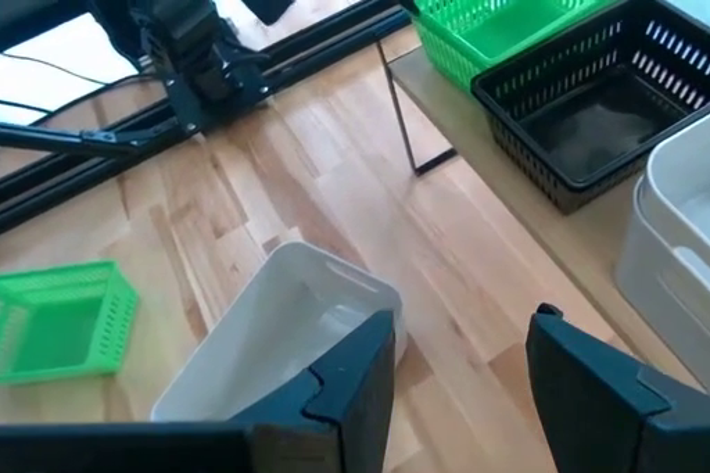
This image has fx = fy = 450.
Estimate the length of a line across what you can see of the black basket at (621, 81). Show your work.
Real size: about 15.6 cm
Edge pixels: (510, 155), (705, 25)
Size in pixels = sqrt((705 - 510)^2 + (155 - 25)^2) = 234 px
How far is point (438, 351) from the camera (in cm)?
42.9
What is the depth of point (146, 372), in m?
0.46
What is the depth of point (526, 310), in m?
0.44
